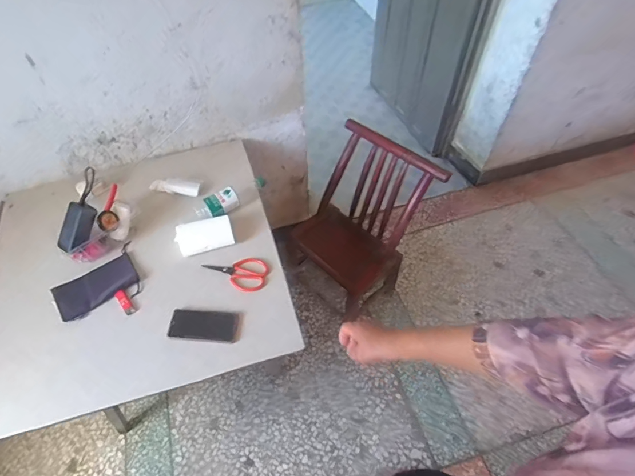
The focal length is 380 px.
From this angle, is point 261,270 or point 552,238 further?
point 552,238

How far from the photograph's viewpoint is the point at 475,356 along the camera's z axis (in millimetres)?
490

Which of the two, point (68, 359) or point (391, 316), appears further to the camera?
point (391, 316)

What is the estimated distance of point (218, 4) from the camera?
98.0 centimetres

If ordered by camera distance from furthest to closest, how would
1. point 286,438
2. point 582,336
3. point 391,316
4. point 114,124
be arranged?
point 391,316
point 286,438
point 114,124
point 582,336

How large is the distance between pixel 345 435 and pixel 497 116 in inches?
53.90

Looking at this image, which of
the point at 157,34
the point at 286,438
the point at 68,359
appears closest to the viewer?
the point at 68,359

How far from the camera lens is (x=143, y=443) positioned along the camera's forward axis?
1.23 metres

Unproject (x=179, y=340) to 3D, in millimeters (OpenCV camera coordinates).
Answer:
(-325, 241, 866)

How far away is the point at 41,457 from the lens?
118.0 cm

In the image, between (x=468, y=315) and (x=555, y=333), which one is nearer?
(x=555, y=333)

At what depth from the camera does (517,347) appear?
44.8 cm

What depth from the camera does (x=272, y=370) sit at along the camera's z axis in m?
1.38

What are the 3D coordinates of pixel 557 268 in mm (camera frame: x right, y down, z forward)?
(954, 128, 1598)

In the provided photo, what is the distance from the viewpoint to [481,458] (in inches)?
47.43

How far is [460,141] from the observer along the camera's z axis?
1.87 metres

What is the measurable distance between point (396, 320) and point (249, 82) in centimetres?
98.8

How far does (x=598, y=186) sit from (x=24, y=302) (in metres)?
2.25

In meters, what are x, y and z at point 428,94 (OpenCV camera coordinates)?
(0.527, -0.688, 1.921)

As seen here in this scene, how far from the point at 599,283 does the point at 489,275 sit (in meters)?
0.39

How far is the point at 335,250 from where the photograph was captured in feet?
4.51

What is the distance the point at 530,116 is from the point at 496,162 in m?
0.22

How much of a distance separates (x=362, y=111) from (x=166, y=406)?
175.9 centimetres
